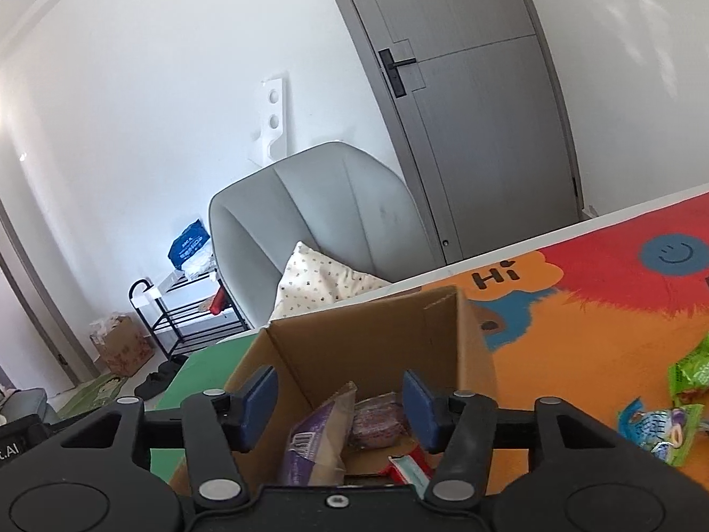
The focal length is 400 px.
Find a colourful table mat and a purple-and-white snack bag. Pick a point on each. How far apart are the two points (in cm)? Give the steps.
Colourful table mat: pixel (566, 343), depth ~ 29.0 cm
Purple-and-white snack bag: pixel (321, 439), depth ~ 23.5 cm
Difference across the image ~ 20.6 cm
Depth difference = 29.0 - 23.5 = 5.5 cm
Straight-line distance = sqrt(difference across the image**2 + depth difference**2) = sqrt(20.6**2 + 5.5**2) = 21.3 cm
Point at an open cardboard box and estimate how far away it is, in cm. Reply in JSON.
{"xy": [369, 333], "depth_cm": 27.5}
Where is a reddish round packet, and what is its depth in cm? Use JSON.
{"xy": [377, 421], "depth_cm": 26.3}
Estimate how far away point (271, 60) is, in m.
1.584
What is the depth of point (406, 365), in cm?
28.0
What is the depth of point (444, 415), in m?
0.091
